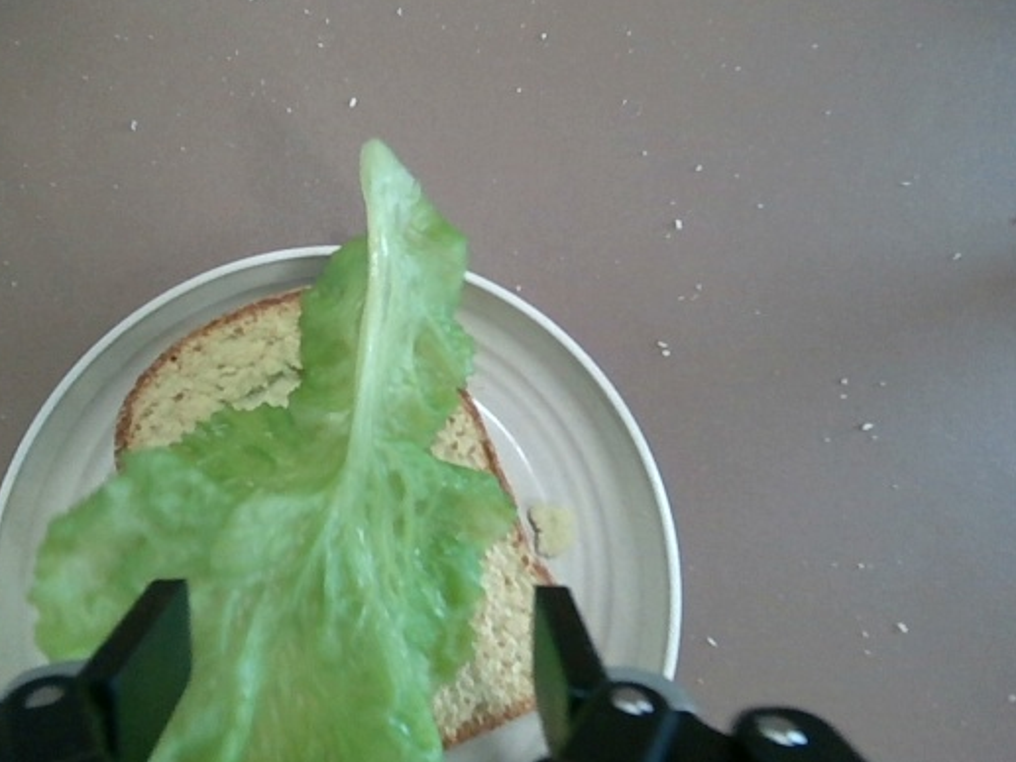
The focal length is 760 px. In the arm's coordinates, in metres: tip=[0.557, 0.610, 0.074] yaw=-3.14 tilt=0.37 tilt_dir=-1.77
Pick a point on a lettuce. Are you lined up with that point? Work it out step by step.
Lettuce: pixel (315, 554)
Going straight down, the gripper lands at: (365, 615)
Error right in the picture ≈ -0.011 m
Error up in the picture ≈ 0.013 m
Picture right, in the arm's axes = (cos(yaw), sin(yaw)) = (cos(-3.14), sin(-3.14)) = (-1.000, -0.002)
Picture up, in the arm's axes = (-sin(yaw), cos(yaw)) = (0.002, -1.000)
Move = error right × picture right + error up × picture up = -0.011 × (-1.000, -0.002) + 0.013 × (0.002, -1.000) = (0.011, -0.013) m
Goal = tip + move = (0.557, 0.610) + (0.011, -0.013) = (0.568, 0.597) m
Length of the move = √(0.011² + (-0.013)²) = 0.017 m
Lined up (within 0.02 m)? 0.017 < 0.02, so yes
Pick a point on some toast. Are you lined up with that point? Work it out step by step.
Toast: pixel (226, 380)
Going straight down, the gripper lands at: (365, 615)
Error right in the picture ≈ -0.041 m
Error up in the picture ≈ 0.062 m
Picture right, in the arm's axes = (cos(yaw), sin(yaw)) = (cos(-3.14), sin(-3.14)) = (-1.000, -0.002)
Picture up, in the arm's axes = (-sin(yaw), cos(yaw)) = (0.002, -1.000)
Move = error right × picture right + error up × picture up = -0.041 × (-1.000, -0.002) + 0.062 × (0.002, -1.000) = (0.041, -0.062) m
Goal = tip + move = (0.557, 0.610) + (0.041, -0.062) = (0.598, 0.548) m
Length of the move = √(0.041² + (-0.062)²) = 0.074 m
Lined up (within 0.02 m)? 0.074 ≥ 0.02, so no
